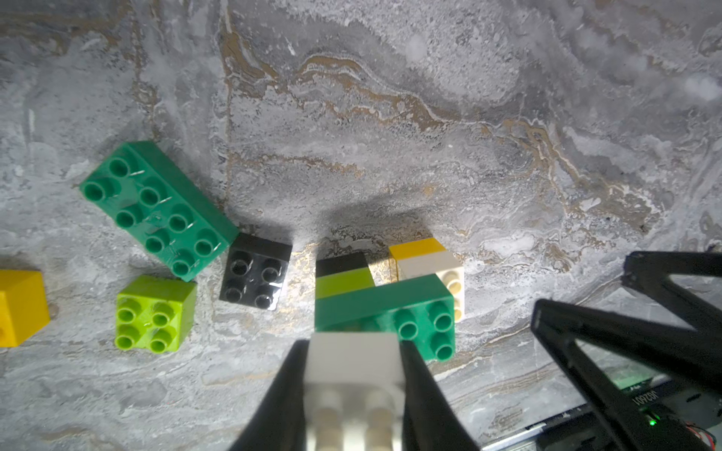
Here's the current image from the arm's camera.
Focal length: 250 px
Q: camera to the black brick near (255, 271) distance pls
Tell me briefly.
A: Maybe 13.9 cm.
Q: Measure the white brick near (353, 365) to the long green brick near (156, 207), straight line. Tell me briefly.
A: ~11.8 cm
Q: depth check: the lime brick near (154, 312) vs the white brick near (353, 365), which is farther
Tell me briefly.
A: Looks like the lime brick.
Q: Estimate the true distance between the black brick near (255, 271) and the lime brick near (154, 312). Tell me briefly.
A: approx 5.7 cm
